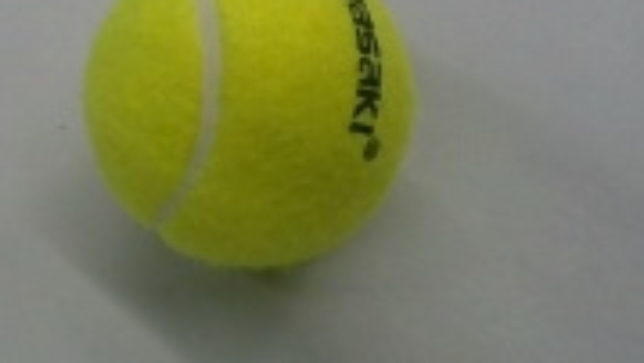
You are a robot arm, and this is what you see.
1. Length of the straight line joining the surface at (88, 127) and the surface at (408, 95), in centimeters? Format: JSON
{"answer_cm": 6.1}
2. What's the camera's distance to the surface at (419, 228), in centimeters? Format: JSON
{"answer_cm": 18.3}
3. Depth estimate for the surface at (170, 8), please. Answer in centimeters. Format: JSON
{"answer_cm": 13.3}
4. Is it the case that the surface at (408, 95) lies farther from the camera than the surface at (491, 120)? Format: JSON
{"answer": false}
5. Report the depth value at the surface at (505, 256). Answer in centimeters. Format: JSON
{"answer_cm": 18.0}
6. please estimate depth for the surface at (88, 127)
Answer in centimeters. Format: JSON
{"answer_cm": 14.6}
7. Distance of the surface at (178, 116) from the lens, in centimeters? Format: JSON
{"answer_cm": 13.1}
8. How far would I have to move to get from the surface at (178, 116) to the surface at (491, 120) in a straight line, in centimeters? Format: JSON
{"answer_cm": 9.5}
